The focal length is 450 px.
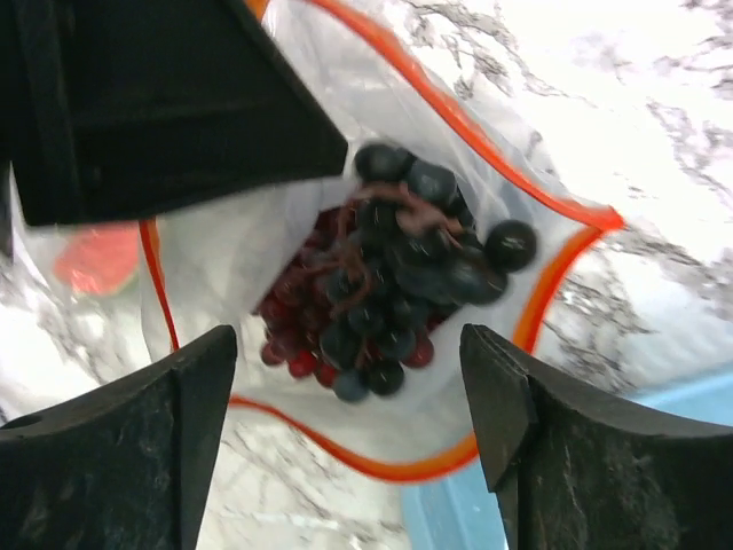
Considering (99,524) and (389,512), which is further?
(389,512)

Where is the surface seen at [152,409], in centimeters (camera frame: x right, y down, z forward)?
(-4.3, 2.6, 8.9)

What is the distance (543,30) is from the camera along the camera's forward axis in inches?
13.32

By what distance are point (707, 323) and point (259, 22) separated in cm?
31.7

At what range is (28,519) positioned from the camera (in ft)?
0.193

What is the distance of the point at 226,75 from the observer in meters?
0.104

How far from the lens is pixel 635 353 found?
0.292 m

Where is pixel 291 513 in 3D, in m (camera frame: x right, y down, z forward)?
(-0.055, 0.169, 0.320)

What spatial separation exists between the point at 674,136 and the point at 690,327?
13.1 centimetres

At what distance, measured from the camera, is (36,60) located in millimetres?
73

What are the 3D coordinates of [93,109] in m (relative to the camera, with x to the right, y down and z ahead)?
(-0.054, -0.033, 0.087)

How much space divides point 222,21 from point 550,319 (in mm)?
273

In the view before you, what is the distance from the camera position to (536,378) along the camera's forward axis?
9.4 centimetres

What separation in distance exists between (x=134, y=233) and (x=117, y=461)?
0.262 m

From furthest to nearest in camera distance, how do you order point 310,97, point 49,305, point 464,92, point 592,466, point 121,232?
point 49,305, point 464,92, point 121,232, point 310,97, point 592,466

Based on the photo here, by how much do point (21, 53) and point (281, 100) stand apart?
57 mm

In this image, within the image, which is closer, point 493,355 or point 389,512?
point 493,355

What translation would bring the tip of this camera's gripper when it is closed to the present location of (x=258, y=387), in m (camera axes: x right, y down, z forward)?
(-0.076, 0.065, 0.189)

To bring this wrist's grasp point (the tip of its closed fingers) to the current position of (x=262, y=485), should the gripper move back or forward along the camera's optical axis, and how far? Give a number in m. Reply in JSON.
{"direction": "forward", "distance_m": 0.178}

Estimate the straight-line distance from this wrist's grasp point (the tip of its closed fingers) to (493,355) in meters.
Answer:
0.052

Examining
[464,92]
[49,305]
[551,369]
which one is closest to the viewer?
[551,369]

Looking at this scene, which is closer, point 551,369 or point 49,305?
point 551,369

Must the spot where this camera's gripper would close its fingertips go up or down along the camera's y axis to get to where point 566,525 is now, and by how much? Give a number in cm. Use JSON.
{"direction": "down", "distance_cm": 2.4}

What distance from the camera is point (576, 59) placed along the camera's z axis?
1.082ft

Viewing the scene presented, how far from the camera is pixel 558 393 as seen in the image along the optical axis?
0.282 feet

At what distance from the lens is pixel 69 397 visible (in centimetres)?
37.1

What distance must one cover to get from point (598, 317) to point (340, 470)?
0.206 meters
